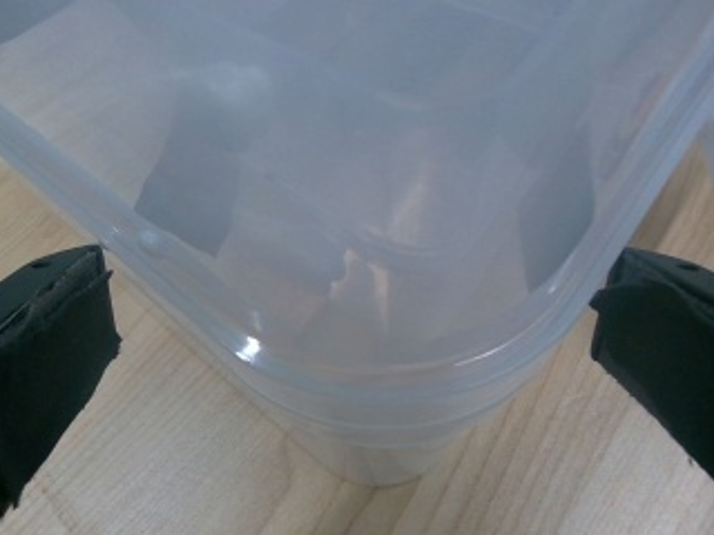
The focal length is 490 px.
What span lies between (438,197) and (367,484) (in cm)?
11.4

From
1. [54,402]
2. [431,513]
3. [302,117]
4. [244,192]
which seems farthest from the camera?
[302,117]

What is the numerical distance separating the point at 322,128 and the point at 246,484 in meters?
0.156

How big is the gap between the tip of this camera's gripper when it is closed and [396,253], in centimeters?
8.1

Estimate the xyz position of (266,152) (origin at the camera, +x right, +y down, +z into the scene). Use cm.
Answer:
(-4.2, -5.3, 22.2)

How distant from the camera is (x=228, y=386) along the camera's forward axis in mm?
181

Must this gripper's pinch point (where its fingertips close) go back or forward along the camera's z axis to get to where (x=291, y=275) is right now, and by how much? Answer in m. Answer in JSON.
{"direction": "forward", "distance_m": 0.078}

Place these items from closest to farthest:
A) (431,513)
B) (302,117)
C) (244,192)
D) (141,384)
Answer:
(431,513) < (141,384) < (244,192) < (302,117)

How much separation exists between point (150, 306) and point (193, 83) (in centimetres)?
11.9

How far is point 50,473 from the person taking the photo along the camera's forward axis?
0.164m

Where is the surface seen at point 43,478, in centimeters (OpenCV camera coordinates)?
(-11.3, 7.6, 16.4)

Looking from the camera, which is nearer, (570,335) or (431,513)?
(431,513)

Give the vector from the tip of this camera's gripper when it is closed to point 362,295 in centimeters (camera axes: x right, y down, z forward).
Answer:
(0.1, 0.8, 7.1)

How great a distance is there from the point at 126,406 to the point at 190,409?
26mm

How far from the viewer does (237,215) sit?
0.666 ft

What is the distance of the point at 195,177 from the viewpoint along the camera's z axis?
21.4 centimetres

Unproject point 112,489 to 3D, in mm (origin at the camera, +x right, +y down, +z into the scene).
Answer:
(-85, 78, 162)

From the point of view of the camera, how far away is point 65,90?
0.805 feet

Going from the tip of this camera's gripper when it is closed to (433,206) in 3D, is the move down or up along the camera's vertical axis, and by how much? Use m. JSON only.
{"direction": "up", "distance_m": 0.027}

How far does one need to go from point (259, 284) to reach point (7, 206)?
0.154 metres

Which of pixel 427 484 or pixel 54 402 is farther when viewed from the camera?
pixel 427 484

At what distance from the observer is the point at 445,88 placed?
0.235 metres

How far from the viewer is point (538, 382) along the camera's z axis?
17.8 cm

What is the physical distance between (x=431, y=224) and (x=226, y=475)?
12.1cm

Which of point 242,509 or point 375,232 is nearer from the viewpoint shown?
point 242,509

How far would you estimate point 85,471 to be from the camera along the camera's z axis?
165 millimetres

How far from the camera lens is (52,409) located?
0.214ft
